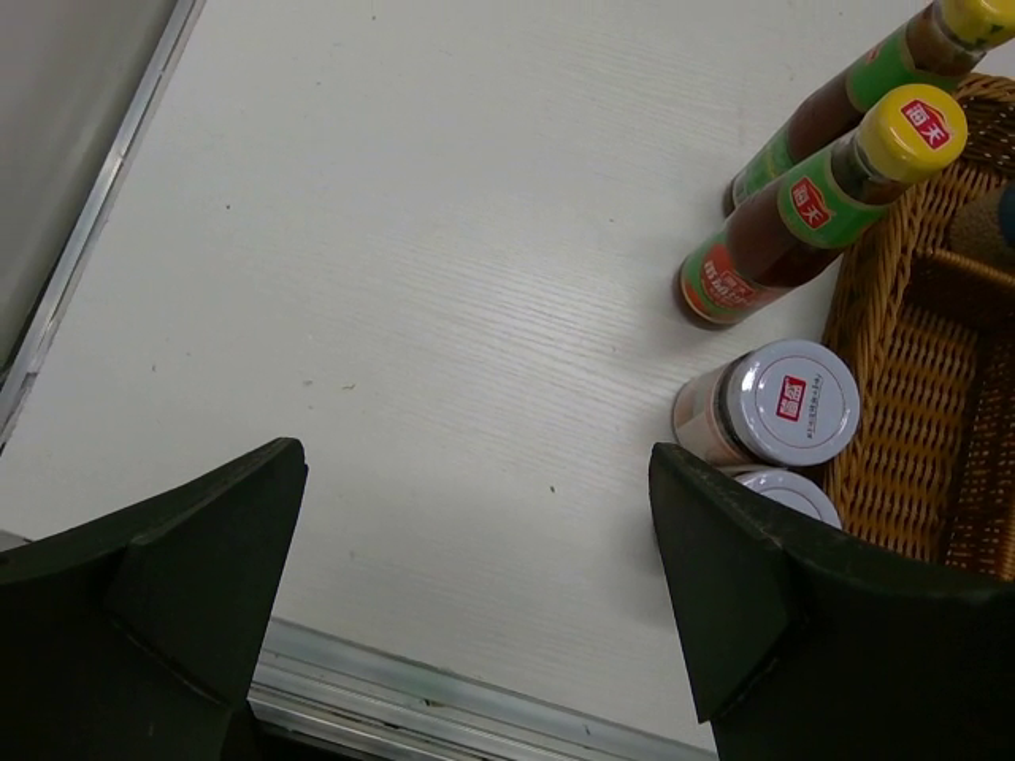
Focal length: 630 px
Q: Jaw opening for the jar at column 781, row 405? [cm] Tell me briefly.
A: Around 5.5 centimeters, I'd say.
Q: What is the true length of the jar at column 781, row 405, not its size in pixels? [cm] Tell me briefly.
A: Approximately 10.0 centimeters.
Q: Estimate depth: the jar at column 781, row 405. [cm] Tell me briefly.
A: Around 29.1 centimeters.
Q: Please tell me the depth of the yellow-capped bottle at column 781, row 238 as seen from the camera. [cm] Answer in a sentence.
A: It's roughly 27.7 centimeters from the lens.
